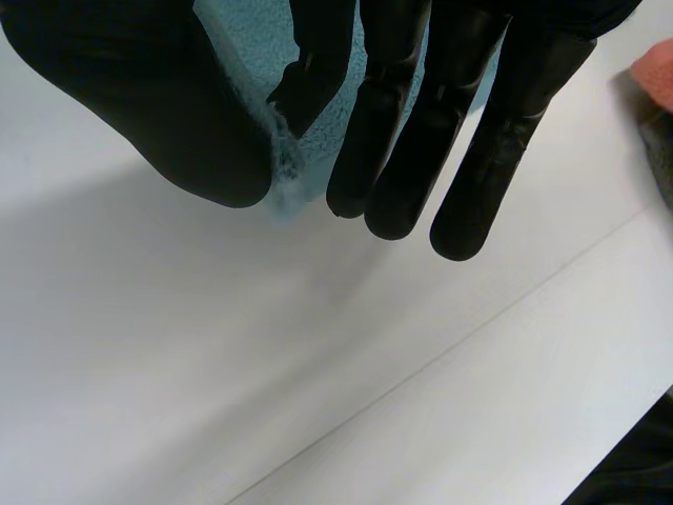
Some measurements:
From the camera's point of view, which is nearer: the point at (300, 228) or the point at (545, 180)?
the point at (300, 228)
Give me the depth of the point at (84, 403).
approx. 17.8 cm
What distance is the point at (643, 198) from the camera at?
approx. 30.9 cm
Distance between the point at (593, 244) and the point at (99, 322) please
approx. 30.6 cm
